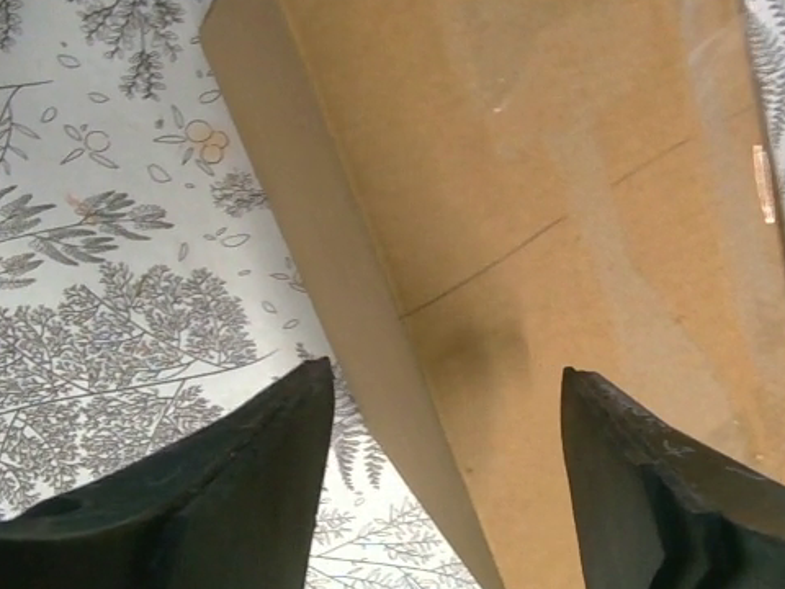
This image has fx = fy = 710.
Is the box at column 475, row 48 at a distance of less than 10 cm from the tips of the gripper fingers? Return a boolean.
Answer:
true
